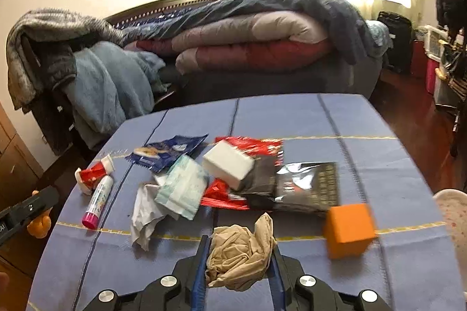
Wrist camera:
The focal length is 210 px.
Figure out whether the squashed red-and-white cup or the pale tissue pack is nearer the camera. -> pale tissue pack
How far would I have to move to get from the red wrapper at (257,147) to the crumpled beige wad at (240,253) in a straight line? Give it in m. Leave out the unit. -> 0.179
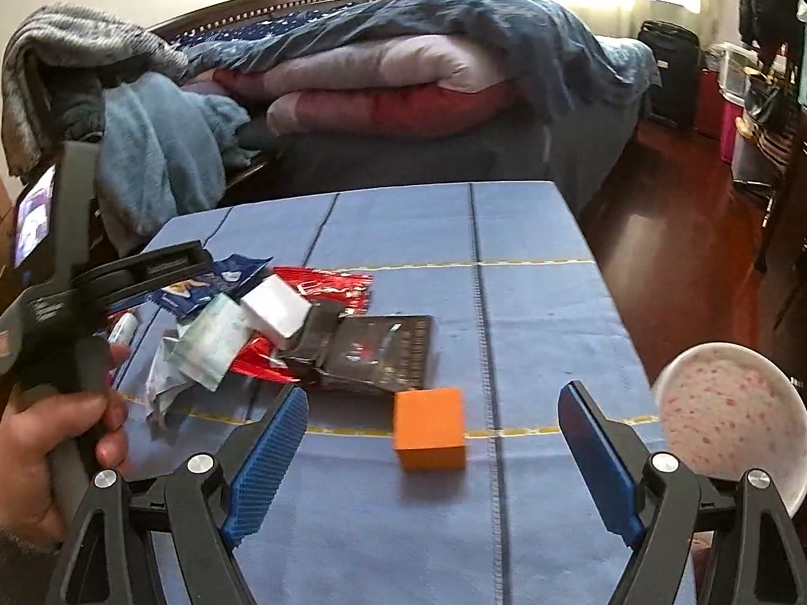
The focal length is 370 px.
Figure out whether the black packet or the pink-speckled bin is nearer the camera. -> black packet
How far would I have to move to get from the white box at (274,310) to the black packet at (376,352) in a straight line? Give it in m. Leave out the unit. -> 0.086
